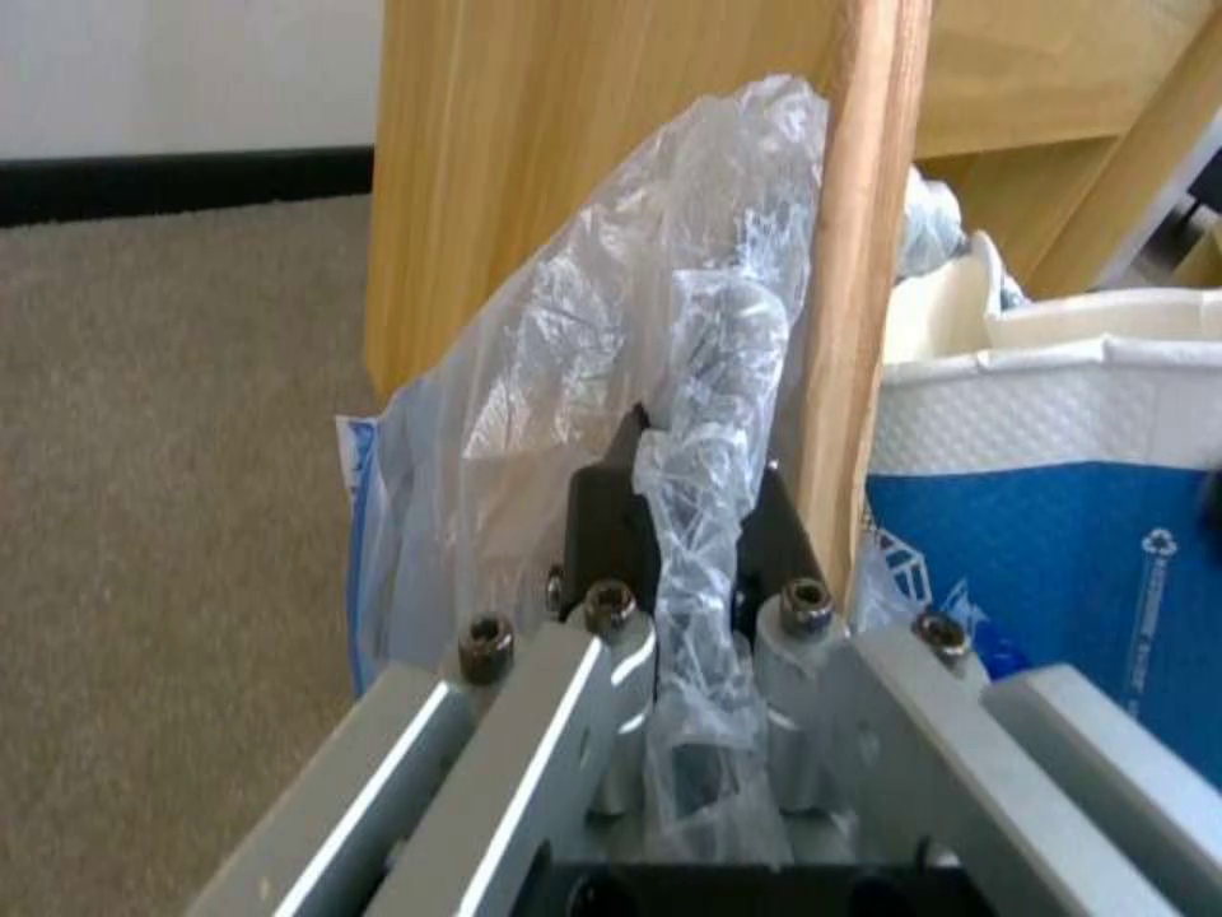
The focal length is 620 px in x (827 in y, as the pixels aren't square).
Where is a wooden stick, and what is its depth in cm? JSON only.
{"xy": [880, 74], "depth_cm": 12.1}
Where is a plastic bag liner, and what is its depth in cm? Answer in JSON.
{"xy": [660, 303], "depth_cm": 13.7}
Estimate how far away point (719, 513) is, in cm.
11.2
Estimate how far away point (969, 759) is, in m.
0.067
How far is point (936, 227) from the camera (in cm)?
15.2
